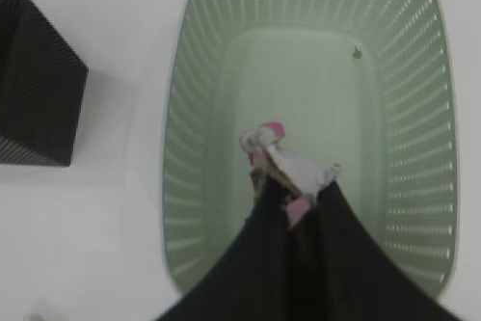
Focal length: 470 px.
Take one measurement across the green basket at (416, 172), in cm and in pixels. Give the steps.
Actual span ≈ 16.0 cm
Opposite edges: (165, 109), (454, 114)
Span in pixels = √((454 - 165)² + (114 - 109)²) = 289 px
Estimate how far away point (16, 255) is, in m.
0.297
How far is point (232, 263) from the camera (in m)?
0.081
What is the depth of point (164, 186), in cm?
23.5
